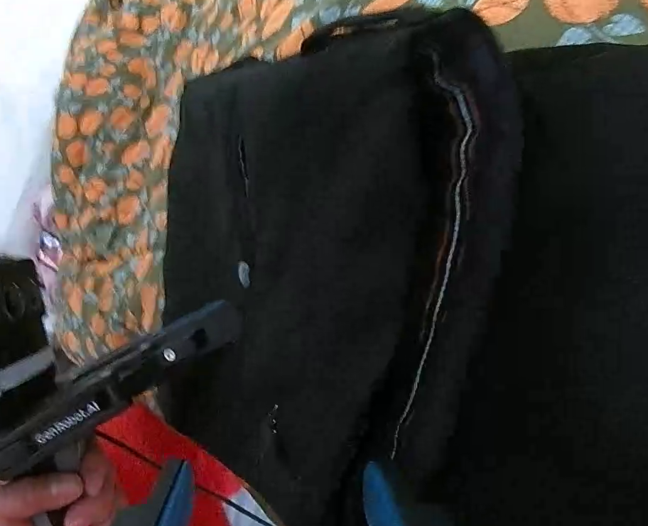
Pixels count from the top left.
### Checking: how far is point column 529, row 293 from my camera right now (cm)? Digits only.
10.5

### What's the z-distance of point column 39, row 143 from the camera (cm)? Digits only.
90.3

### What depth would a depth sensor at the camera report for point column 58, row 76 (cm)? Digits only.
89.8

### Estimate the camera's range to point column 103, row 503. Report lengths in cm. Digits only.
18.9

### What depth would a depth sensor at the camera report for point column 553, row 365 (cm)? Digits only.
9.7

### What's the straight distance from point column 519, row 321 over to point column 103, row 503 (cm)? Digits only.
22.1

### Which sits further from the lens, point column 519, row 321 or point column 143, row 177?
point column 143, row 177

